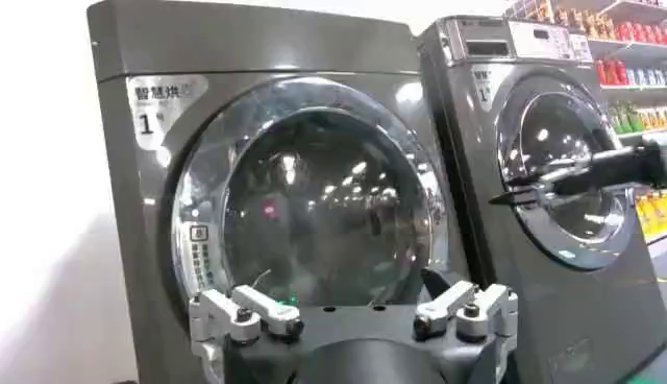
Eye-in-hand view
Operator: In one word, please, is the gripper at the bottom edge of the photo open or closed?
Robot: Open
Operator: Estimate the camera's range to the spot at (503, 152). Answer in cm.
Robot: Approx. 82.4cm
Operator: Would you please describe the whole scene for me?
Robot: Two dark grey front-loading laundry machines stand side by side, with a gripper in the foreground and another dark, pointed gripper reaching in from the right. Behind the machine on the right, shelves hold rows of colourful packaged goods. The wall on the left is white and brightly lit.
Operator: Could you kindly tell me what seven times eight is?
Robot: Fifty-six
Operator: So is the spot at (274, 105) further from the camera than 40cm, would you say?
Robot: Yes
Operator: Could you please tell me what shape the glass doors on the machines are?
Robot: The glass doors are round.
Operator: Work out whether the door at (314, 210) or the spot at (625, 159) is the more distant one.
Robot: The door at (314, 210)
